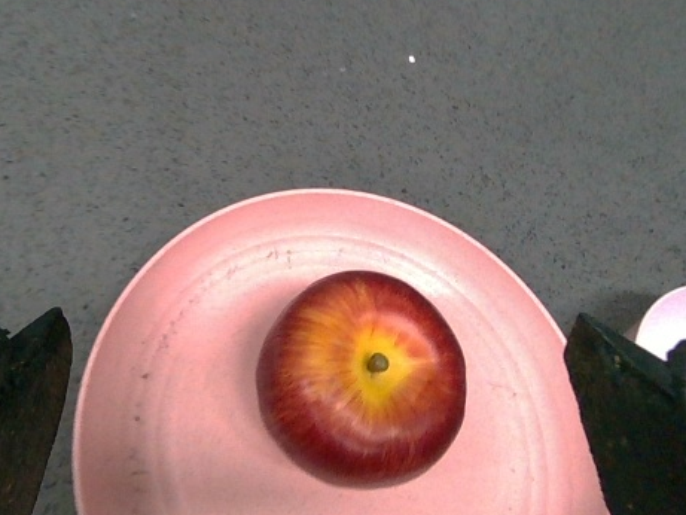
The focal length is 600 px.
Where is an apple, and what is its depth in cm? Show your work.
Location: (359, 372)
Opposite edges: (288, 307), (438, 458)
Span in pixels = √((438 − 288)² + (458 − 307)²) = 213 px
Actual span ≈ 7.5 cm
Distance = focal length × actual span ÷ span in pixels = 600 × 7.5 ÷ 213 = 21.1 cm
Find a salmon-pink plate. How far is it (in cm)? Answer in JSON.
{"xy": [185, 484], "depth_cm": 24.3}
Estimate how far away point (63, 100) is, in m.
0.339
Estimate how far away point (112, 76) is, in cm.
35.3
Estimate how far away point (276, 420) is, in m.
0.215
